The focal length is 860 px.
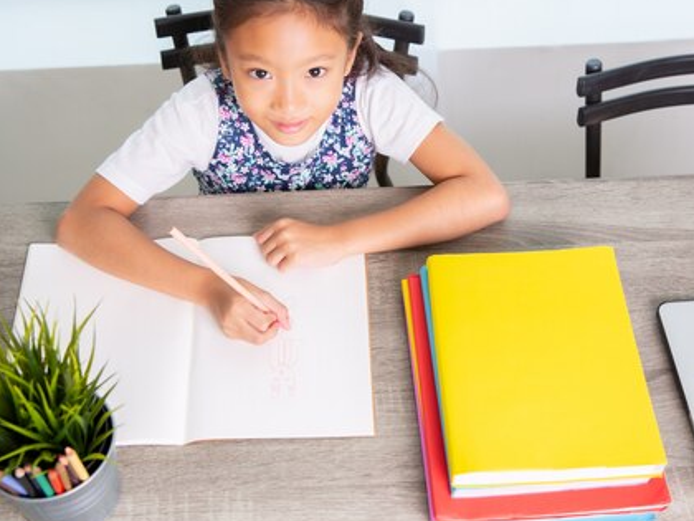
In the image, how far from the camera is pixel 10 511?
0.80 metres

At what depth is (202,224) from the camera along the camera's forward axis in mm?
1020

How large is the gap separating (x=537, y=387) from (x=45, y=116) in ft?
4.23

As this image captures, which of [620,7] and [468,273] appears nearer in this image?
[468,273]

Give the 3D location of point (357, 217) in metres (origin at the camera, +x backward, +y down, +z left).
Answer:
(-1.01, -0.05, -0.01)

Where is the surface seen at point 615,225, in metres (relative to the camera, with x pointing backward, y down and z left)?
(-0.99, -0.04, -0.31)

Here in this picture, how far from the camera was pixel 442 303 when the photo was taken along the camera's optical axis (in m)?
0.89

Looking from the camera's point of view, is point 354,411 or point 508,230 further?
point 508,230

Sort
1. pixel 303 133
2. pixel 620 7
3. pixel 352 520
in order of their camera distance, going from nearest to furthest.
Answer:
pixel 352 520 → pixel 303 133 → pixel 620 7

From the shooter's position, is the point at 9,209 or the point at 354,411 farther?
the point at 9,209

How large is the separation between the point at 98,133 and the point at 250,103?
88cm

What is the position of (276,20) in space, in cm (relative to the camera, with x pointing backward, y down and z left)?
(-92, -26, 8)

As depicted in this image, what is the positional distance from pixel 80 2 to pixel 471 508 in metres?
1.28

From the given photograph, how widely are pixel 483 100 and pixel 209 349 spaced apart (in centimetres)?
102

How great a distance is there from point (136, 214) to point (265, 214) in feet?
0.50

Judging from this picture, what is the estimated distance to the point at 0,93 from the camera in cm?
169

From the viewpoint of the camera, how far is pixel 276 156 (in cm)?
118

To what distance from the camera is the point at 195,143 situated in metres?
1.12

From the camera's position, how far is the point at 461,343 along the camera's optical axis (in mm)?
858

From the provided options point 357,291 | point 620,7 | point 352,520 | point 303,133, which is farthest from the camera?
point 620,7

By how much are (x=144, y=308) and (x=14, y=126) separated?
1.01 m

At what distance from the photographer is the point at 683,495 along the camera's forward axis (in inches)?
30.9

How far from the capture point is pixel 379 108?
3.71ft
